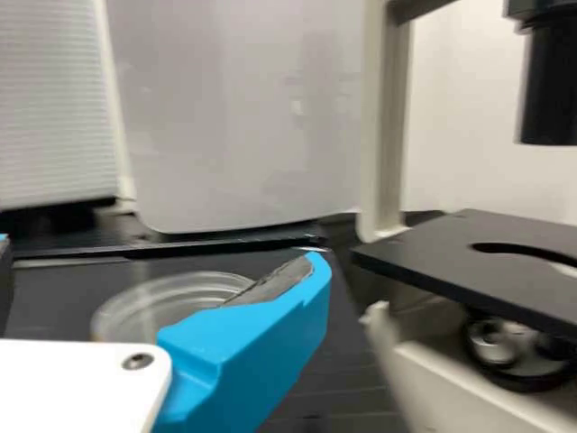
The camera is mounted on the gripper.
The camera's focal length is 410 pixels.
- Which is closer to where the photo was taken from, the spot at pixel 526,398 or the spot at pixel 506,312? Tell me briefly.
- The spot at pixel 506,312, I think.
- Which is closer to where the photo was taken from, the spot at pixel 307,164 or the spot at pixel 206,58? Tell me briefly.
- The spot at pixel 206,58, I think.
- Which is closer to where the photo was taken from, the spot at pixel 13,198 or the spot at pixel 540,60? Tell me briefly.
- The spot at pixel 540,60, I think.
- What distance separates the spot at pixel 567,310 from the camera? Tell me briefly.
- It's about 21.2 centimetres away.
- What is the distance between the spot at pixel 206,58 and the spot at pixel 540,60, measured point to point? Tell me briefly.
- Straight line: 29.4 centimetres.
